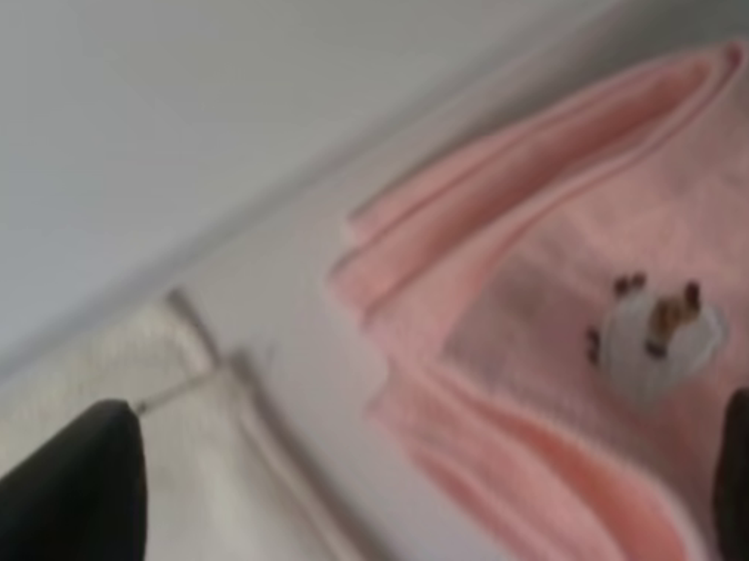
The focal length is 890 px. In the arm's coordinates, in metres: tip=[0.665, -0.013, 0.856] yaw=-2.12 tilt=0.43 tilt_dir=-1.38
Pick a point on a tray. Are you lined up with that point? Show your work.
Tray: at (285, 16)
Going straight down, the gripper lands at: (264, 279)
Error right in the picture ≈ 0.007 m
Error up in the picture ≈ 0.067 m
Picture right, in the arm's axes = (cos(yaw), sin(yaw)) = (cos(-2.12), sin(-2.12)) = (-0.522, -0.853)
Picture up, in the arm's axes = (-sin(yaw), cos(yaw)) = (0.853, -0.522)
Move = error right × picture right + error up × picture up = 0.007 × (-0.522, -0.853) + 0.067 × (0.853, -0.522) = (0.053, -0.041) m
Goal = tip + move = (0.665, -0.013) + (0.053, -0.041) = (0.718, -0.054) m
Distance to move = √(0.053² + (-0.041)²) = 0.067 m
Lined up (within 0.02 m)? 0.067 ≥ 0.02, so no
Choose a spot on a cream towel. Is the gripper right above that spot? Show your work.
Cream towel: at (197, 445)
Going straight down, the gripper lands at: (264, 279)
Error right in the picture ≈ -0.019 m
Error up in the picture ≈ -0.041 m
Picture right, in the arm's axes = (cos(yaw), sin(yaw)) = (cos(-2.12), sin(-2.12)) = (-0.522, -0.853)
Picture up, in the arm's axes = (-sin(yaw), cos(yaw)) = (0.853, -0.522)
Move = error right × picture right + error up × picture up = -0.019 × (-0.522, -0.853) + (-0.041) × (0.853, -0.522) = (-0.025, 0.038) m
Goal = tip + move = (0.665, -0.013) + (-0.025, 0.038) = (0.640, 0.025) m
Distance to move = √((-0.025)² + 0.038²) = 0.045 m
Lined up (within 0.02 m)? 0.045 ≥ 0.02, so no
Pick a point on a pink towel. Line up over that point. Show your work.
Pink towel: at (579, 253)
Going straight down, the gripper lands at: (264, 279)
Error right in the picture ≈ 0.083 m
Error up in the picture ≈ 0.005 m
Picture right, in the arm's axes = (cos(yaw), sin(yaw)) = (cos(-2.12), sin(-2.12)) = (-0.522, -0.853)
Picture up, in the arm's axes = (-sin(yaw), cos(yaw)) = (0.853, -0.522)
Move = error right × picture right + error up × picture up = 0.083 × (-0.522, -0.853) + 0.005 × (0.853, -0.522) = (-0.039, -0.073) m
Goal = tip + move = (0.665, -0.013) + (-0.039, -0.073) = (0.626, -0.086) m
Distance to move = √((-0.039)² + (-0.073)²) = 0.083 m
Already lined up (within 0.02 m)? 0.083 ≥ 0.02, so no
